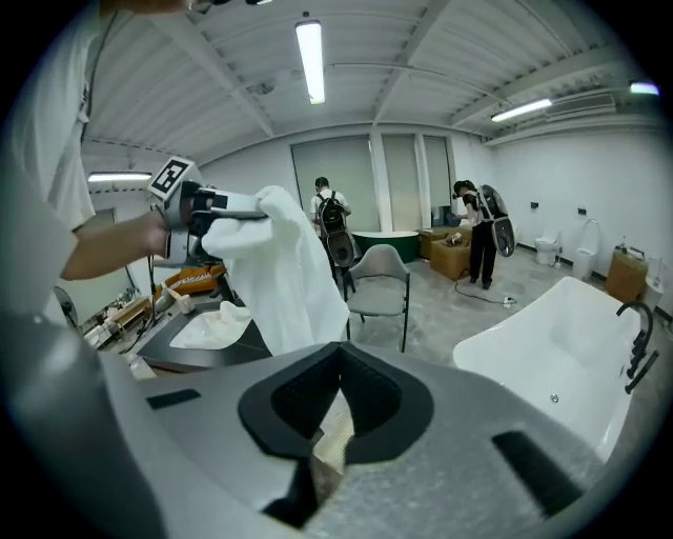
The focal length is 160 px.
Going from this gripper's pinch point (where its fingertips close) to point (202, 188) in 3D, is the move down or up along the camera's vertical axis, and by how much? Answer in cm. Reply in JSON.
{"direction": "up", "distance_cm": 15.3}

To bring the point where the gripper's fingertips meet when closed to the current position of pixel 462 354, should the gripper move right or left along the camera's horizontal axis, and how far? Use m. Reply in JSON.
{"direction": "right", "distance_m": 0.492}

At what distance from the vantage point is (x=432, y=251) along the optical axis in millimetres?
2319

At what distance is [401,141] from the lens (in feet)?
8.830

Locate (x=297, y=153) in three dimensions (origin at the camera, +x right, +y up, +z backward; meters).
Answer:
(-0.822, 2.236, -2.760)

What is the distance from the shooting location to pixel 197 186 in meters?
0.160

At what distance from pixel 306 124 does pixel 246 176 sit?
155.9 centimetres

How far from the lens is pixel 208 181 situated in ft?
8.820

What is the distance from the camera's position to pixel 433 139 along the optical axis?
2.672m

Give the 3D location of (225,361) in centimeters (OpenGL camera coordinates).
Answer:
(-37.0, -32.0, -41.1)

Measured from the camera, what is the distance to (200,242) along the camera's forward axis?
0.573 feet

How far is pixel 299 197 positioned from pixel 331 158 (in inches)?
40.39

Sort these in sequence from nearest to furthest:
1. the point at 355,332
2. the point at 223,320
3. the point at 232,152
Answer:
1. the point at 223,320
2. the point at 355,332
3. the point at 232,152

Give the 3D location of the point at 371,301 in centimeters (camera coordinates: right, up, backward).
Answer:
(25.6, -28.2, -117.6)

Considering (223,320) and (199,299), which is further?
(199,299)

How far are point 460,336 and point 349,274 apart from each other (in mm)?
1144

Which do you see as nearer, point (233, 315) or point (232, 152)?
point (233, 315)

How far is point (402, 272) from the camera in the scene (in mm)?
1187

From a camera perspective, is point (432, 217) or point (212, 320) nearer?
point (212, 320)

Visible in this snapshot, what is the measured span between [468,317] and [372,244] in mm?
1720

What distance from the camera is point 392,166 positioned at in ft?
9.408

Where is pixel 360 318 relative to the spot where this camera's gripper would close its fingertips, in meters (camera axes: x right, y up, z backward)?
(0.246, -0.530, -1.552)

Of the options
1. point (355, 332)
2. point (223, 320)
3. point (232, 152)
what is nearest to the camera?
point (223, 320)

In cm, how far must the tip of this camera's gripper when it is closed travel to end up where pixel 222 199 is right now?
20.6

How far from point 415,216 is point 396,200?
567 mm

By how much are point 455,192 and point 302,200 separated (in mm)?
2680

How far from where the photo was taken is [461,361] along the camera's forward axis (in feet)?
1.483
